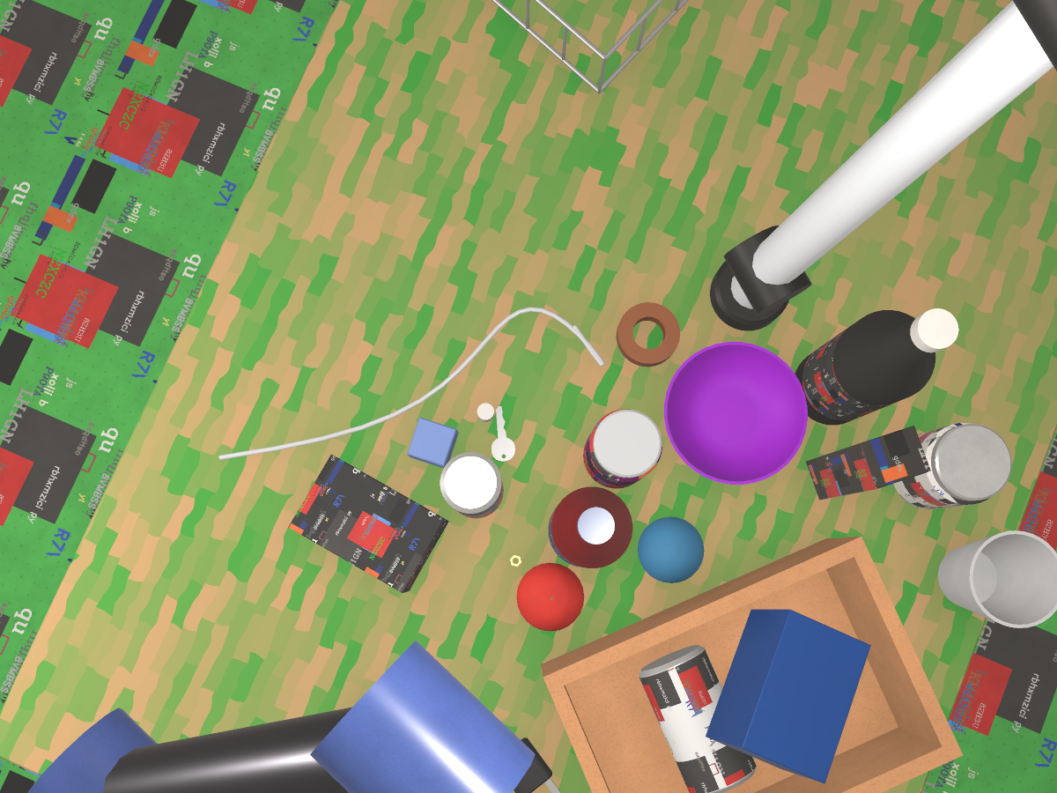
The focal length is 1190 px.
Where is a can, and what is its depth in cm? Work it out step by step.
Pixel: (472, 485)
Opposite edges: (449, 461), (496, 508)
Size in pixels = √((496 - 449)² + (508 - 461)²) = 66 px
True size ≈ 5.7 cm
Distance = focal length · true size / size in pixels = 1190 · 5.7 / 66 = 102.8 cm
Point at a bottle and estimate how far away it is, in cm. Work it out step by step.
Pixel: (874, 364)
Opposite edges: (861, 319), (896, 402)
Size in pixels = √((896 - 861)² + (402 - 319)²) = 90 px
True size ≈ 7.3 cm
Distance = focal length · true size / size in pixels = 1190 · 7.3 / 90 = 96.5 cm
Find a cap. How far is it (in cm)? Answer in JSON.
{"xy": [485, 412], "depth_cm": 114.5}
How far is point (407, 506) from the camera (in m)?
1.083
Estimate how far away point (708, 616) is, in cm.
102.0
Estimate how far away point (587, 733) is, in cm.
112.0
